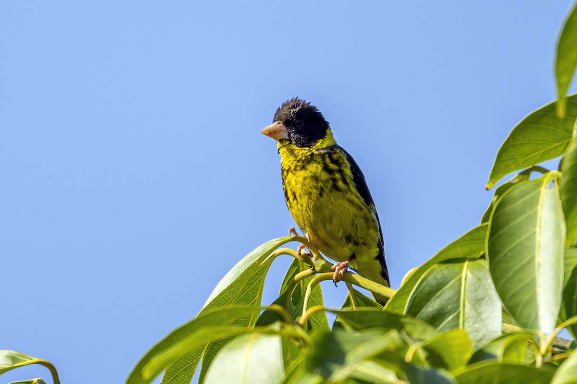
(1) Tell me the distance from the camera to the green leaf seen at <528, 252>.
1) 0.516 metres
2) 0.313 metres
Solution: 1)
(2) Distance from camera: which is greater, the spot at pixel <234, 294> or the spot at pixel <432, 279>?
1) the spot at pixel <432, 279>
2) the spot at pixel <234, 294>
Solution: 2)
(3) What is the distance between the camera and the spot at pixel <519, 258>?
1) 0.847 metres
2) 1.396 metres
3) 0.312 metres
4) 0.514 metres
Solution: 4)
